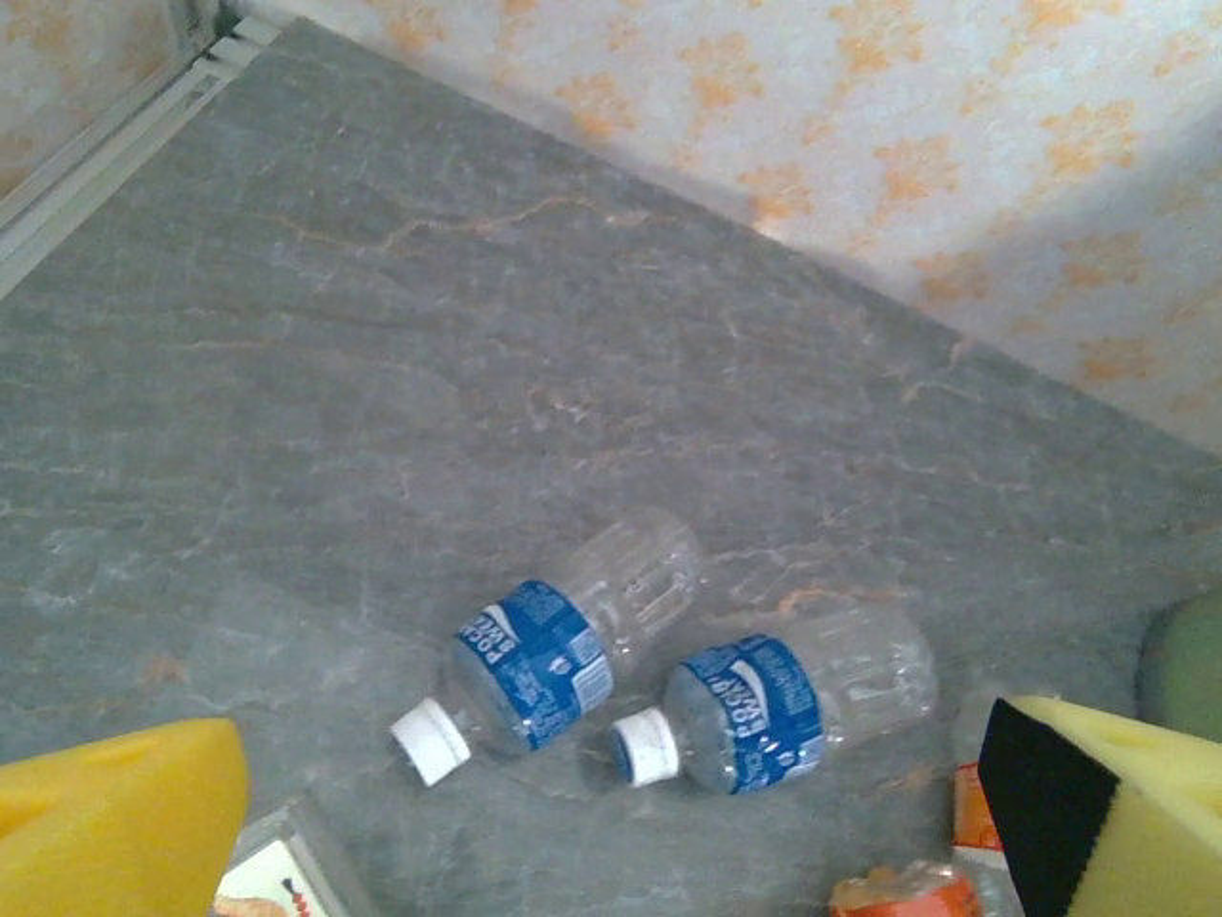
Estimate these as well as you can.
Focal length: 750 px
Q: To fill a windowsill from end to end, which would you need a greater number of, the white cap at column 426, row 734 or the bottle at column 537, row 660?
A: the white cap
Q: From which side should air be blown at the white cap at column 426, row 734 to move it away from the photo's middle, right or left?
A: right
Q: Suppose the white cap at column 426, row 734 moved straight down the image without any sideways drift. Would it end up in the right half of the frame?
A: no
